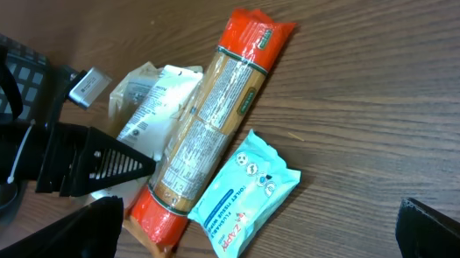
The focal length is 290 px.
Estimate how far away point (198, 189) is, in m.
0.315
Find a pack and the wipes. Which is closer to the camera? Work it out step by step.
Pack: pixel (213, 142), depth ≈ 31.4 cm
Wipes: pixel (242, 198), depth ≈ 27.4 cm
Comparison: 27.4 < 31.4
Answer: wipes
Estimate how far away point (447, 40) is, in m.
0.249
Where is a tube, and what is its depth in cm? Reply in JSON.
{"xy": [167, 84], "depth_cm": 38.0}
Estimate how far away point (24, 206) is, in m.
0.539
